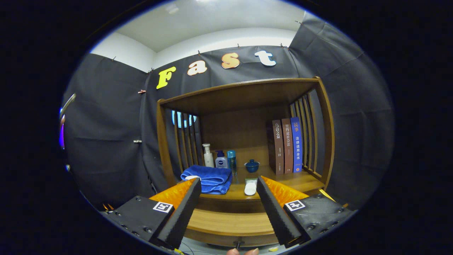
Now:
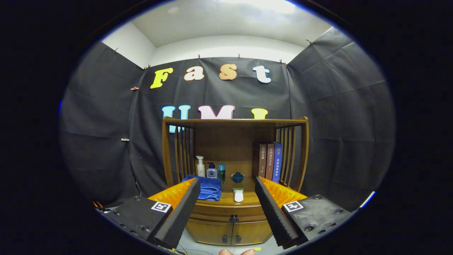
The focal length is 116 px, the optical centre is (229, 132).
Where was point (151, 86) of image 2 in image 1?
[157, 87]
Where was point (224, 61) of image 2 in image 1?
[224, 52]
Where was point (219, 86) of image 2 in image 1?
[224, 75]
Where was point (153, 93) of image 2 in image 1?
[159, 93]
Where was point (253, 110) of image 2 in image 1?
hidden
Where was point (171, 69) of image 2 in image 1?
[174, 68]
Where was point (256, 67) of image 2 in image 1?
[257, 52]
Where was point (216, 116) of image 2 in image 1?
hidden
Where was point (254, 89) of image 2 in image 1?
[260, 73]
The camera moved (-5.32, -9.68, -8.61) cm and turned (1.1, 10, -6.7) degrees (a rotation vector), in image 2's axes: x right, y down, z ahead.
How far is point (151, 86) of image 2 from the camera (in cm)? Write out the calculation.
Match in image 1: (157, 87)
Lens distortion: too large to triangulate
Estimated depth ~ 108.3 cm
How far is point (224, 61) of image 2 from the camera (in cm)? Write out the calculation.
Match in image 1: (224, 52)
Lens distortion: too large to triangulate
Estimated depth ~ 113.6 cm
